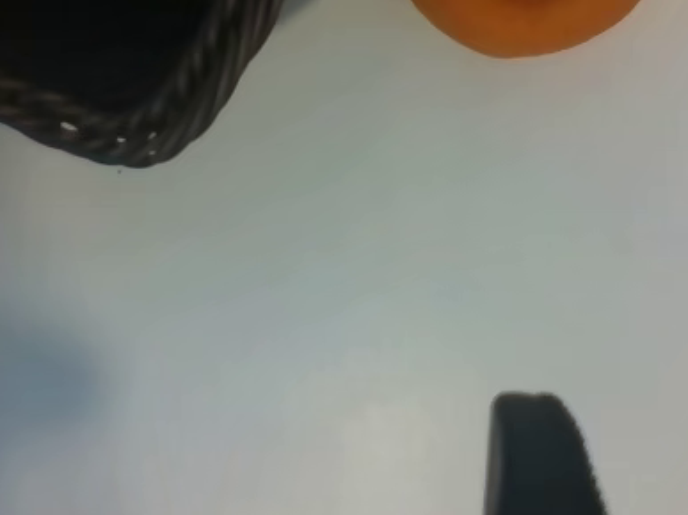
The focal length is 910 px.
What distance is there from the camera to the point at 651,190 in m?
0.330

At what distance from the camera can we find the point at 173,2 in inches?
13.30

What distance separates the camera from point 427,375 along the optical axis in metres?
0.354

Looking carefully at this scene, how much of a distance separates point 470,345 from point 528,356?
2.2 centimetres

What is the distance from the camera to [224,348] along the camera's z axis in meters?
0.365

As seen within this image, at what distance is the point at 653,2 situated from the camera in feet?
1.050

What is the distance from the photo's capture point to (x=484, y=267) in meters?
0.344

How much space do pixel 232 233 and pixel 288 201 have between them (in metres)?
0.026

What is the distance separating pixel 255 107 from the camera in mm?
349

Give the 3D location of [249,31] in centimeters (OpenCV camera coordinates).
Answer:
(-2.7, -6.5, 25.7)

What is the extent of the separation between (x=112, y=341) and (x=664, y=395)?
0.212 metres

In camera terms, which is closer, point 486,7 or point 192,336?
point 486,7

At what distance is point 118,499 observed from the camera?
38.3 cm

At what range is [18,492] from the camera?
390 millimetres

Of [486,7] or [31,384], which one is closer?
[486,7]

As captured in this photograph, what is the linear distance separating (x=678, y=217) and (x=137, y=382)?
21.7 cm

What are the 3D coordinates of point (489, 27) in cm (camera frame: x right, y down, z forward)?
(4.8, -7.5, 29.5)

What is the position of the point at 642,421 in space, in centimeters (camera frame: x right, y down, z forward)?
(10.8, 5.9, 34.4)

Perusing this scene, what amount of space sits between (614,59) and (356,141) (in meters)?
0.098

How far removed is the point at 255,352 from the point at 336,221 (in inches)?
2.44
